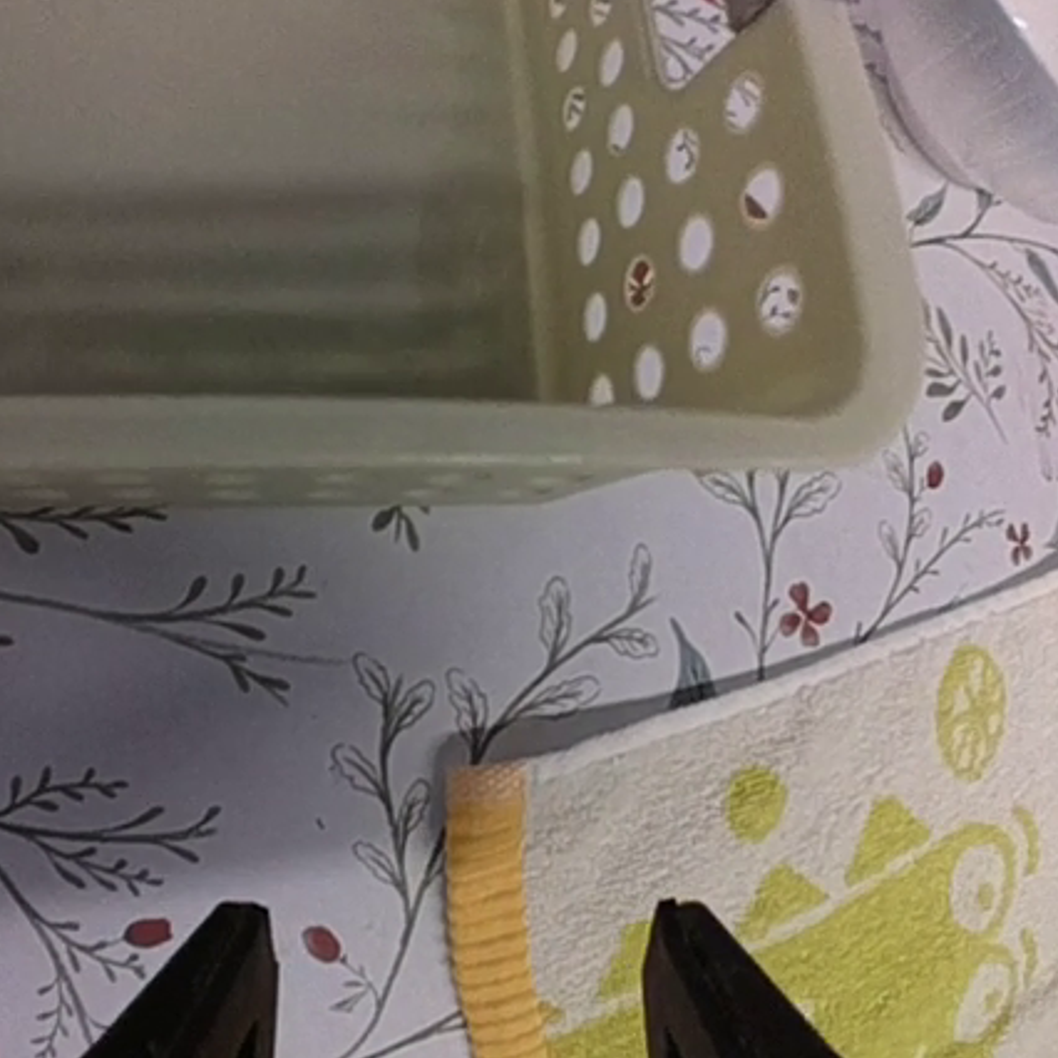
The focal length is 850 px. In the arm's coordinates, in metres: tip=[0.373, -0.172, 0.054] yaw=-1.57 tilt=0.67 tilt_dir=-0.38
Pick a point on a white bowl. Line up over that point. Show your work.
White bowl: at (1039, 78)
Going straight down, the gripper lands at: (381, 853)
Offset right in the image ≈ 0.132 m
Offset up in the image ≈ 0.156 m
Image right, in the arm's axes = (cos(yaw), sin(yaw)) = (cos(-1.57), sin(-1.57)) = (0.001, -1.000)
Image up, in the arm's axes = (-sin(yaw), cos(yaw)) = (1.000, 0.001)
Move = offset right * image right + offset up * image up = 0.132 * (0.001, -1.000) + 0.156 * (1.000, 0.001) = (0.156, -0.132) m
Target = tip + move = (0.373, -0.172) + (0.156, -0.132) = (0.529, -0.304) m
Length of the move = sqrt(0.156^2 + (-0.132)^2) = 0.204 m
Lined up to begin with (within 0.02 m)? 0.204 >= 0.02, so no
